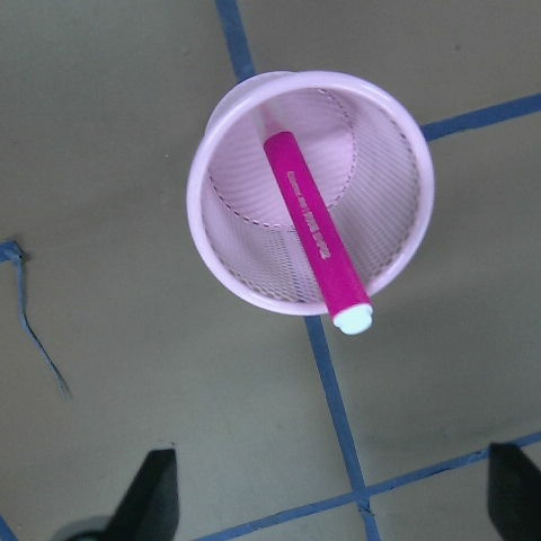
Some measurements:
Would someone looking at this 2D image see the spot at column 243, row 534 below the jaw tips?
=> yes
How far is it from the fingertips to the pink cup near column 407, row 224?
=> 3.7 in
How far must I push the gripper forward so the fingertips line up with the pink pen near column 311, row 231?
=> 2.1 in
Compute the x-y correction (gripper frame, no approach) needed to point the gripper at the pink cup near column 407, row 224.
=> right: 1.3 in / up: 2.8 in
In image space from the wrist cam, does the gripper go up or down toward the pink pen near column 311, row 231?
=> up
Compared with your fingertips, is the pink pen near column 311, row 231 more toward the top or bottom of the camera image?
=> top
